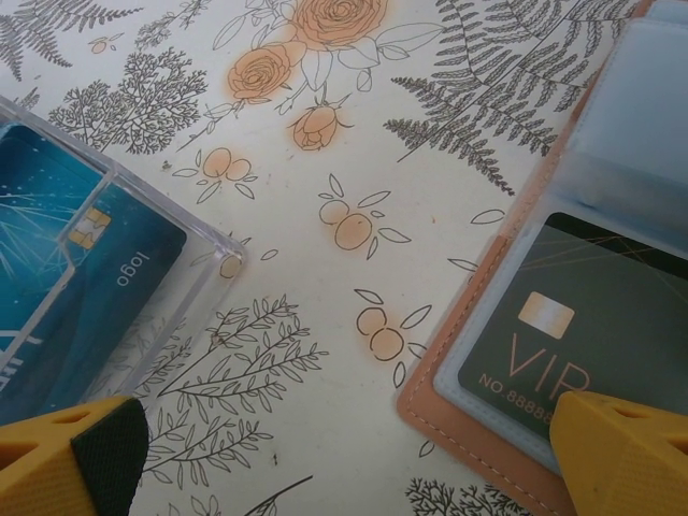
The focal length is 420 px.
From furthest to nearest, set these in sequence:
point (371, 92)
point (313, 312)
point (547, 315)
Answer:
point (371, 92) → point (313, 312) → point (547, 315)

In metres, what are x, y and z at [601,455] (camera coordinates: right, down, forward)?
(0.048, 0.036, 0.077)

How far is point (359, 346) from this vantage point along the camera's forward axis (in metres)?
0.122

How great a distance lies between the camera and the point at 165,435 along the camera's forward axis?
126mm

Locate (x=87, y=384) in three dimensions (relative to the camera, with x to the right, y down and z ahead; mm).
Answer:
(-78, 39, 129)

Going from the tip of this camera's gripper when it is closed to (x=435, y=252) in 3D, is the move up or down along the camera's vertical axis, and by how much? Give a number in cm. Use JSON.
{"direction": "up", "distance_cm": 3.7}

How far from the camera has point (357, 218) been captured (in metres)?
0.136

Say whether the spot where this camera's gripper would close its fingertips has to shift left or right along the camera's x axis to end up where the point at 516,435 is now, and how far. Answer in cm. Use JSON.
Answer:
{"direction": "right", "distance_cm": 4.0}

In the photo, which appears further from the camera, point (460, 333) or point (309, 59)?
point (309, 59)

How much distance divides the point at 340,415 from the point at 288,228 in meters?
0.061

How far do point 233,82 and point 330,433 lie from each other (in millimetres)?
137

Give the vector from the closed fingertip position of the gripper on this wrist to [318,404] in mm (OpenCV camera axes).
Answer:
(-8, 6, 25)

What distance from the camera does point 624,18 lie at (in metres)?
0.140

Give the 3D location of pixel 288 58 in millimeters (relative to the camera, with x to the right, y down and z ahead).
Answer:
(-20, -80, 168)

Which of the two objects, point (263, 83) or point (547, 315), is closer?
point (547, 315)

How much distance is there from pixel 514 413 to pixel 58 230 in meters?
0.128

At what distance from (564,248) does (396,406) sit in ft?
0.199

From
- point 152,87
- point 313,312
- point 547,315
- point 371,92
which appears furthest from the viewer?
point 152,87

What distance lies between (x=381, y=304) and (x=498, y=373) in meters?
0.037

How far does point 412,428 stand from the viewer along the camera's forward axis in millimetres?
111

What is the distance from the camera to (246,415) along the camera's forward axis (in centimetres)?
12.3

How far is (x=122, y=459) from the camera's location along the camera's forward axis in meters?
0.086

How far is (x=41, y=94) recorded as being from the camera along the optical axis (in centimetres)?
19.7

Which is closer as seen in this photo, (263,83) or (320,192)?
(320,192)

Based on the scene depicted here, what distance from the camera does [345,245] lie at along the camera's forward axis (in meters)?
0.134

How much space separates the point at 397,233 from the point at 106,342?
0.096 meters

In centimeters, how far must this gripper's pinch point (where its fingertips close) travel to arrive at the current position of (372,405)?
2.4
